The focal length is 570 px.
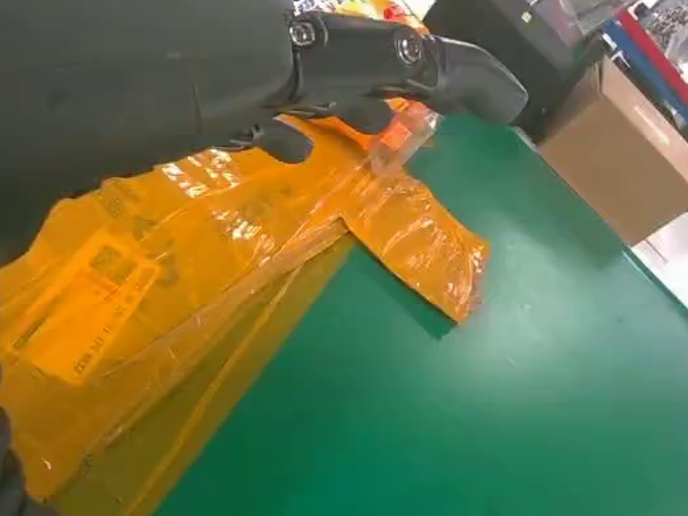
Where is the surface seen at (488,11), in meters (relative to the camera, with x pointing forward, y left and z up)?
(0.779, -0.203, 0.346)

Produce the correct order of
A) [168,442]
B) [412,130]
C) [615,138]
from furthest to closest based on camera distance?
[615,138]
[412,130]
[168,442]

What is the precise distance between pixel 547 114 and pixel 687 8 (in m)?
2.796

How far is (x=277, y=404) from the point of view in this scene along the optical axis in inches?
12.06

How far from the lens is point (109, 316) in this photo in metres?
0.276

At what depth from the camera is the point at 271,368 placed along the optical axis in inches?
12.52

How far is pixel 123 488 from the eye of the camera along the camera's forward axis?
240 mm

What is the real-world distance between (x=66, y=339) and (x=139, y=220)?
0.272ft

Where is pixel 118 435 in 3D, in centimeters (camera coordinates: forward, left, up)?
(25.1, 9.6, -7.7)

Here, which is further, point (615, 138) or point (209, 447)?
point (615, 138)

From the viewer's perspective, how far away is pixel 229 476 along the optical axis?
10.56 inches

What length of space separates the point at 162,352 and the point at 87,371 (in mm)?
35

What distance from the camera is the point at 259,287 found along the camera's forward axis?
0.346 meters

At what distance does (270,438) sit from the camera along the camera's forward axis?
29.2 centimetres

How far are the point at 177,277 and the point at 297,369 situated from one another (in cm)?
8.3

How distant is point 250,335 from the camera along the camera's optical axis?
322 millimetres

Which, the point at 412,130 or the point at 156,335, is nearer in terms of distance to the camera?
the point at 156,335

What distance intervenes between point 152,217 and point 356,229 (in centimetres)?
15.9

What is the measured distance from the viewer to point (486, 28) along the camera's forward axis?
0.787m

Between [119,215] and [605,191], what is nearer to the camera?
[119,215]

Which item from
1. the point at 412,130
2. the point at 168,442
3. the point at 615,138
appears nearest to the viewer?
the point at 168,442

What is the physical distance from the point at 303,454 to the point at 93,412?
0.344 ft

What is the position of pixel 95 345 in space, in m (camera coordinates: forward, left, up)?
(0.264, 0.110, -0.040)
